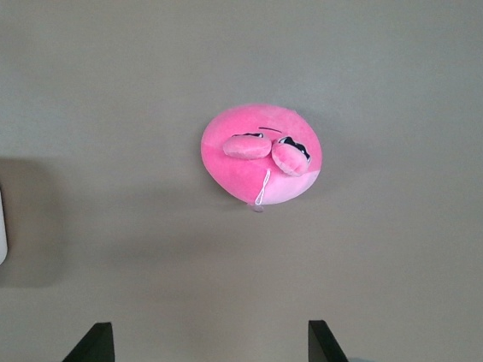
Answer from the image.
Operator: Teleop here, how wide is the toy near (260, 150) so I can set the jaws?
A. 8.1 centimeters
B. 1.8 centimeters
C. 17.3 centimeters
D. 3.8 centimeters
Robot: C
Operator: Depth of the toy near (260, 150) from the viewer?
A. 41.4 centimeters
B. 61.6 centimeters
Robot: A
